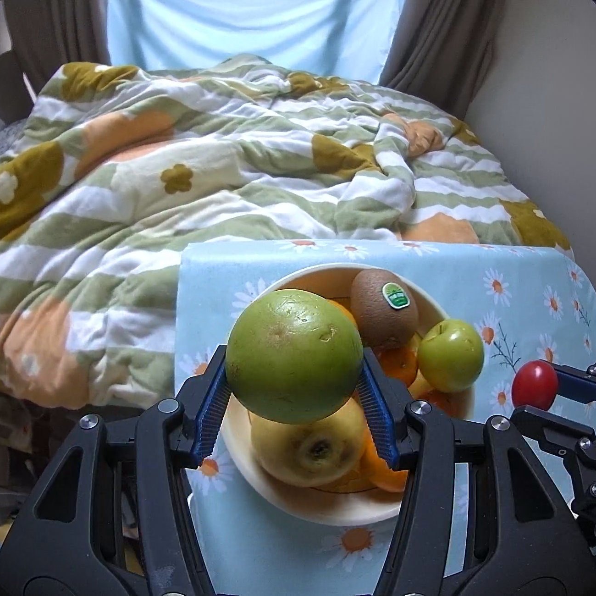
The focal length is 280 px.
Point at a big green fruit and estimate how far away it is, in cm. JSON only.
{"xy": [293, 350], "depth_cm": 8.5}
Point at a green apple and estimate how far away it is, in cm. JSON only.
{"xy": [451, 350], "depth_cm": 16.6}
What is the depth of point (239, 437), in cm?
15.9
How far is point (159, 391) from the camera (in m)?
0.34
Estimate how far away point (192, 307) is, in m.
0.23
